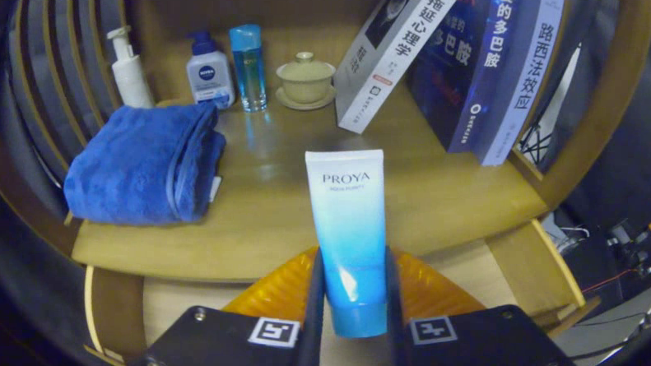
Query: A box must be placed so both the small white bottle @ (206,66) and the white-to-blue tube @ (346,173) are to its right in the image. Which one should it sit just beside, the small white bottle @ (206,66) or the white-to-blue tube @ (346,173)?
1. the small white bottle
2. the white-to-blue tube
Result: 1. the small white bottle
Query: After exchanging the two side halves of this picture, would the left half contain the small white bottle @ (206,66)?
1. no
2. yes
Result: 1. no
